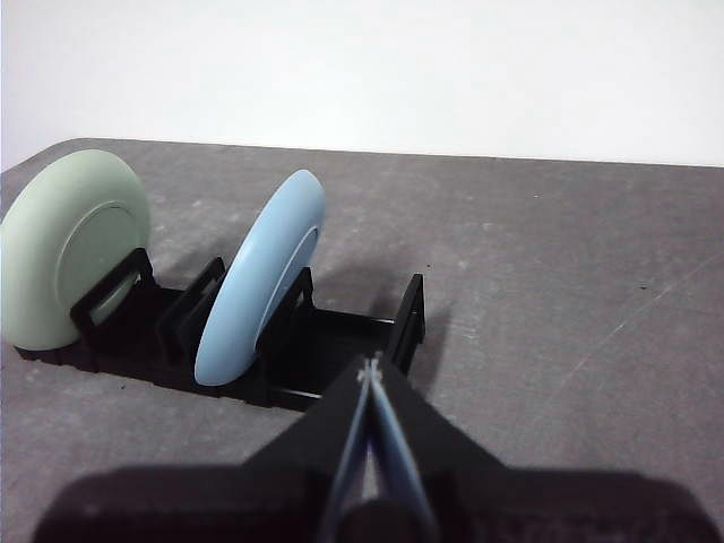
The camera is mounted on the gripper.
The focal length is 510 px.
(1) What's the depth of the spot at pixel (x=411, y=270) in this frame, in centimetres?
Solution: 58.6 centimetres
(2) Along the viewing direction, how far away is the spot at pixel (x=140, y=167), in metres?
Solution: 0.867 metres
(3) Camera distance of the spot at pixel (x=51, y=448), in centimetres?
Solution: 43.5 centimetres
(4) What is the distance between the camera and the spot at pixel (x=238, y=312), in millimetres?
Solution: 348 millimetres
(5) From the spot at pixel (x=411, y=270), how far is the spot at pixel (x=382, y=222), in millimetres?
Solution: 111 millimetres
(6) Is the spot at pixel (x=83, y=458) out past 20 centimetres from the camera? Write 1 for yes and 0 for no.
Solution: 1
